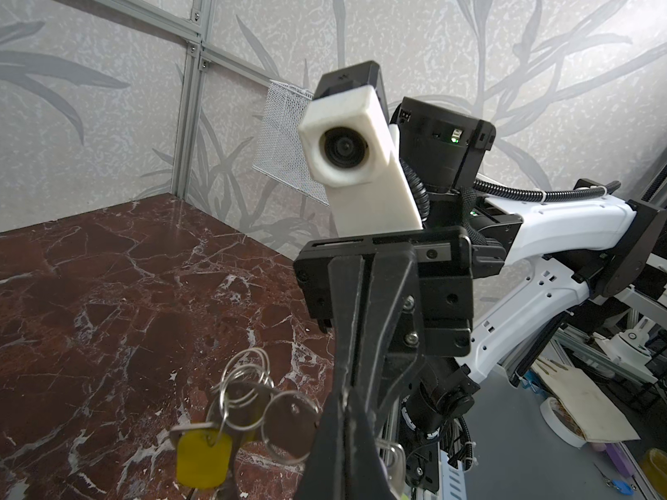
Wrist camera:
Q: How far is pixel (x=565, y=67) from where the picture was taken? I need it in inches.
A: 20.5 in
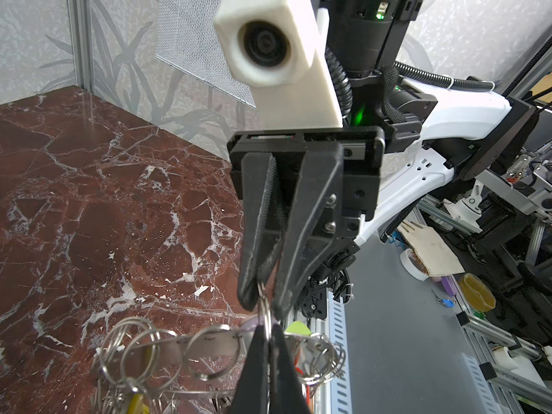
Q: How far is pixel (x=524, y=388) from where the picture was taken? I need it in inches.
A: 22.7 in
